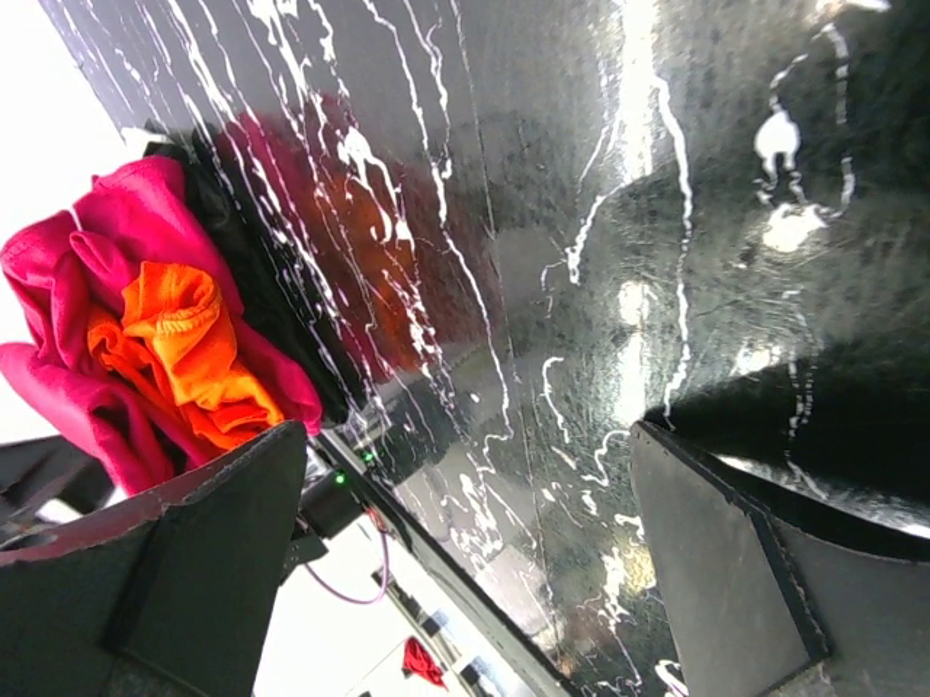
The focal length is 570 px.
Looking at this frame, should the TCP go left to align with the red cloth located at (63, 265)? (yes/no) yes
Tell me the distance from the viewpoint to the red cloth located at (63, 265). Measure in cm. 35.7
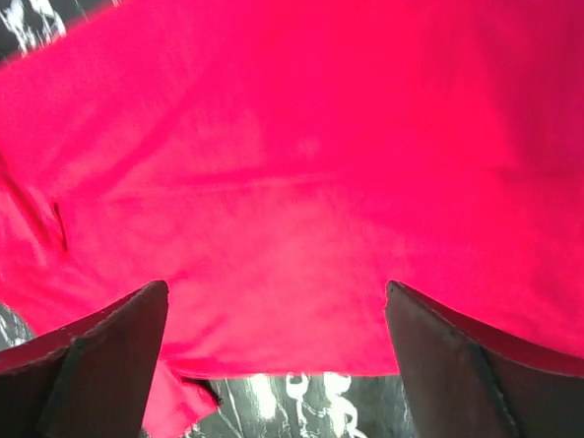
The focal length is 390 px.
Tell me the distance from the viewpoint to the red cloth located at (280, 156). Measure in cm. 24.7
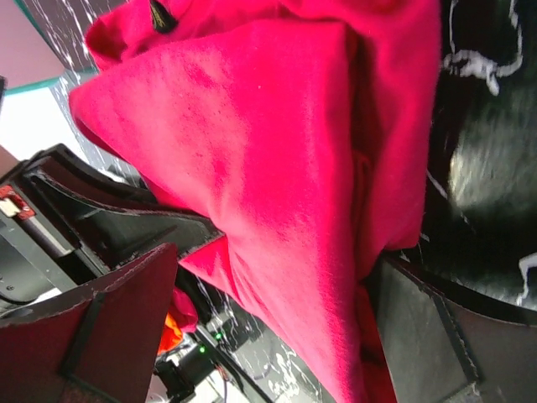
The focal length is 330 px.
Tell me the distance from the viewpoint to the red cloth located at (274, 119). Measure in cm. 10.8
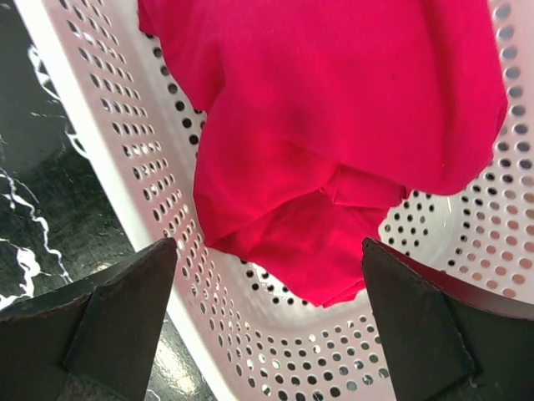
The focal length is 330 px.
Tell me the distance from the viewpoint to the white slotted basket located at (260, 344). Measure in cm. 24.6
